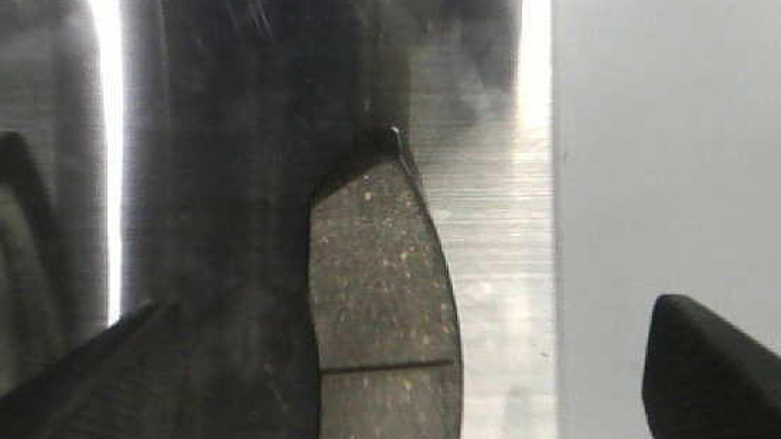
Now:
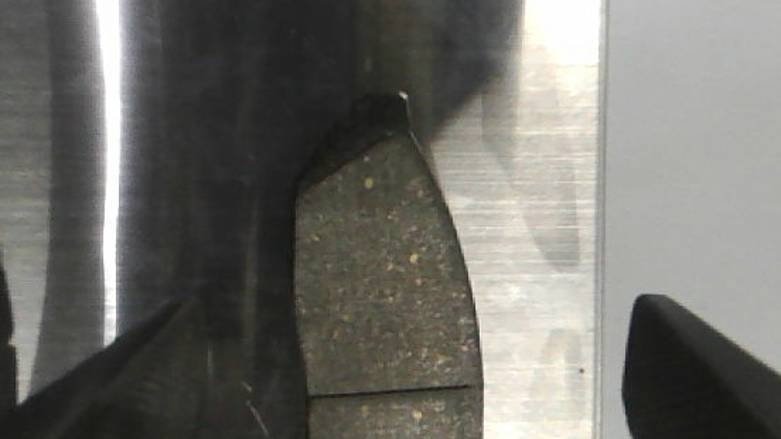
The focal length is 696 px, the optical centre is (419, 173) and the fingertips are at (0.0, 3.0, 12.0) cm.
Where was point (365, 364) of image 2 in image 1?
[366, 343]
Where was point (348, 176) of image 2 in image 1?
[352, 190]
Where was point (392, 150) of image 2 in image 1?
[386, 170]
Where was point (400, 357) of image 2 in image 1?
[394, 337]
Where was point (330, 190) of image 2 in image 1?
[337, 201]
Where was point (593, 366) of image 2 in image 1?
[553, 350]
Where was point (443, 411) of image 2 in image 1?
[429, 382]
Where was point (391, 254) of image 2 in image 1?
[385, 252]
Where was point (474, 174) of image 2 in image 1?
[452, 192]
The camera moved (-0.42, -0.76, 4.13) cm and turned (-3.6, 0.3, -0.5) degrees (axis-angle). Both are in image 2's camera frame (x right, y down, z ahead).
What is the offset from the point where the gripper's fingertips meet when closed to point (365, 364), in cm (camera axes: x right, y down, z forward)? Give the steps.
Same point in image 1: (366, 343)
Lens distortion: small
With the camera's turn undone = (366, 343) rotated by (3.6, -0.3, 0.5) degrees = (362, 297)
Disparity in y = 297 − 364 = -67 px
Pixels from centre = 297 − 173 = 124 px
Depth = (focal length × move down − pixels from centre × move ahead) / disparity = (696 × (-0.76) − 124 × 4.13) / (-67) = (-528.96 − 512.12) / (-67) = -1041.08 / (-67) = 15.5 cm
Right of the camera = (x − centre x) × depth / focal length = (365 − 419) × 15.5 / 696 = -1.2 cm
Down from the camera = (y − centre y) × depth / focal length = (364 − 173) × 15.5 / 696 = 4.3 cm
Offset = (right, down, depth) − fingertips = (-1.2, 4.3, 15.5) − (0.0, 3.0, 12.0) = (-1.2, 1.3, 3.5) cm
Between the fingers? no
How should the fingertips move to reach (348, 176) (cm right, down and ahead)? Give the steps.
Same point in image 1: (352, 190)
Lens distortion: small
With the camera's turn undone = (352, 190) rotated by (3.6, -0.3, 0.5) degrees = (348, 146)
Disparity in y = 146 − 176 = -30 px
Pixels from centre = 146 − 173 = -27 px
Depth = (focal length × move down − pixels from centre × move ahead) / disparity = (696 × (-0.76) − (-27) × 4.13) / (-30) = (-528.96 − (-111.51)) / (-30) = -417.45 / (-30) = 13.9 cm
Right of the camera = (x − centre x) × depth / focal length = (348 − 419) × 13.9 / 696 = -1.4 cm
Down from the camera = (y − centre y) × depth / focal length = (176 − 173) × 13.9 / 696 = 0.1 cm
Offset = (right, down, depth) − fingertips = (-1.4, 0.1, 13.9) − (0.0, 3.0, 12.0) = (-1.4, -2.9, 1.9) cm
Between the fingers? no
